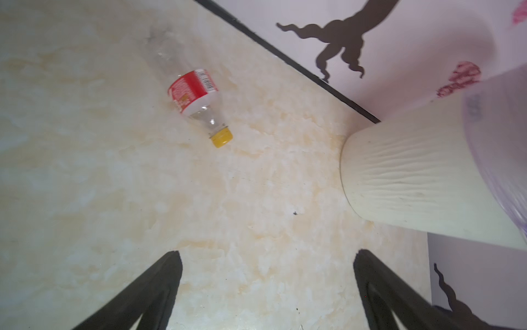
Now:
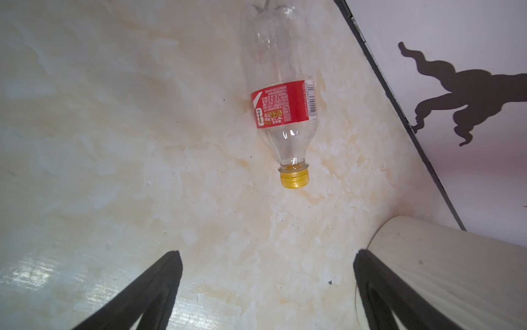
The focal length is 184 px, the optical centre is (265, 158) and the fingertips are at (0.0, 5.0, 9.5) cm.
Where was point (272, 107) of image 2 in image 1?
[180, 95]
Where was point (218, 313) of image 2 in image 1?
[205, 258]
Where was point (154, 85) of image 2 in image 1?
[97, 112]
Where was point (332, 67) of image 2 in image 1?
[231, 58]
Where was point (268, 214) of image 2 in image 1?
[220, 175]
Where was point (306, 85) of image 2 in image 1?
[197, 72]
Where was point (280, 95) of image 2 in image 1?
[181, 85]
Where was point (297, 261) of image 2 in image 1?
[258, 204]
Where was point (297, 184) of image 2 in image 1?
[222, 141]
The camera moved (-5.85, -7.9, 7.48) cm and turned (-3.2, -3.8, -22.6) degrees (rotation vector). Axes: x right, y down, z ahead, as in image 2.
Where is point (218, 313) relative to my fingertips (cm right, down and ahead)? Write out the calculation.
Match in image 1: (205, 258)
Lens distortion: small
Corrected for the turn = (205, 258) rotated by (3.2, 3.8, 22.6) degrees = (189, 216)
Shift in y = 216 - 313 = -97 px
Pixels from centre = 216 - 158 = 58 px
Depth = (focal length * move down - pixels from centre * move ahead) / shift = (184 * (-7.9) - 58 * 7.48) / (-97) = (-1453.6 - 433.84) / (-97) = -1887.44 / (-97) = 19.5 cm
Right of the camera ≈ -5.0 cm
Down from the camera ≈ 15.5 cm
From the fingertips = (right, down, depth) - fingertips = (-5.0, 15.5, 19.5) - (0.0, 5.0, 9.5) = (-5.0, 10.5, 10.0) cm
Between the fingers? no
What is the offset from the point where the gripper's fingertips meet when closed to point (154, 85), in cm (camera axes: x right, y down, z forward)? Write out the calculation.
Match in image 1: (97, 112)
Lens distortion: small
Corrected for the turn = (97, 112) rotated by (3.2, 3.8, 22.6) degrees = (145, 46)
Shift in y = 46 - 85 = -39 px
Pixels from centre = 46 - 158 = -112 px
Depth = (focal length * move down - pixels from centre * move ahead) / shift = (184 * (-7.9) - (-112) * 7.48) / (-39) = (-1453.6 - (-837.76)) / (-39) = -615.84 / (-39) = 15.8 cm
Right of the camera ≈ -9.6 cm
Down from the camera ≈ -5.8 cm
From the fingertips = (right, down, depth) - fingertips = (-9.6, -5.8, 15.8) - (0.0, 5.0, 9.5) = (-9.6, -10.8, 6.3) cm
Between the fingers? no
